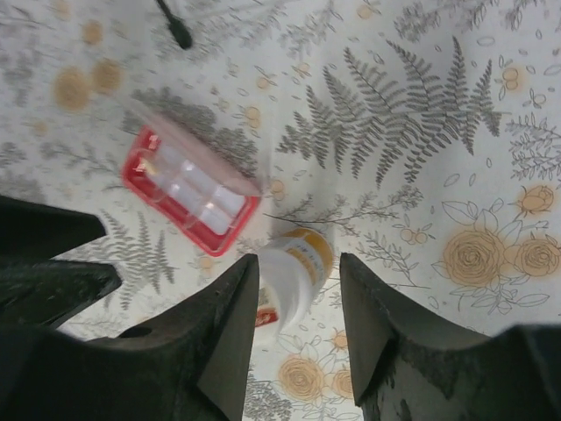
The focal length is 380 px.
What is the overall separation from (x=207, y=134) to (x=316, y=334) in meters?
0.19

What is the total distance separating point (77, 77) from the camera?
1.139ft

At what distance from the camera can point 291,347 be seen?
318 millimetres

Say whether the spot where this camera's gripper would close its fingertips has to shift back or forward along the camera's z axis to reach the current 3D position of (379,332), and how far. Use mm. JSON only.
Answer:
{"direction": "back", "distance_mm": 73}

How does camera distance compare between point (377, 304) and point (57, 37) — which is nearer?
point (377, 304)

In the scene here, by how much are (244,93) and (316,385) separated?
246 mm

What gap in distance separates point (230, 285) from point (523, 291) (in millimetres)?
237

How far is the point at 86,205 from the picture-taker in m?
0.37

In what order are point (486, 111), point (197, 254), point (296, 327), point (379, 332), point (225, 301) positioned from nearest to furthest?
1. point (379, 332)
2. point (225, 301)
3. point (486, 111)
4. point (296, 327)
5. point (197, 254)

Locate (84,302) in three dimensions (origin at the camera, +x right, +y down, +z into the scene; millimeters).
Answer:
(-92, 43, 182)

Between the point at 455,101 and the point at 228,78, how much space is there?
6.68 inches

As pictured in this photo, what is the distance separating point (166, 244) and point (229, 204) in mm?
75

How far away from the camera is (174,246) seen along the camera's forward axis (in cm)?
34.1

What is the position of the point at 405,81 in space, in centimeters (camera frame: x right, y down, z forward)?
(8.7, -9.0, 25.9)

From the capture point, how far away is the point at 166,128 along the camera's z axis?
0.30m

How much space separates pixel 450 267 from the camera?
0.875 feet

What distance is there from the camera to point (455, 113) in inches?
9.90

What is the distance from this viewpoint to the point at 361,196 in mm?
281

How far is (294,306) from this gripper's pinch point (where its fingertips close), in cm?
6.8

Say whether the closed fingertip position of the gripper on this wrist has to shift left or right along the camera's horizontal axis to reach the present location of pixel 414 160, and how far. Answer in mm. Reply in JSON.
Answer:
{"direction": "right", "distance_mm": 88}

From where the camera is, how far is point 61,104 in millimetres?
357

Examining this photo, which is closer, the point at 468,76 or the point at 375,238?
the point at 468,76

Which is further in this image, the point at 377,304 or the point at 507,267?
the point at 507,267

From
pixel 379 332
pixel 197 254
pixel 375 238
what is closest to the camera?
pixel 379 332

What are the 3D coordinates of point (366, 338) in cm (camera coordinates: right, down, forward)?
(2.0, 3.0, 8.8)

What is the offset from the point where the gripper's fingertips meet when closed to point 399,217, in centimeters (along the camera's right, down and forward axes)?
(8.0, -1.5, 12.5)
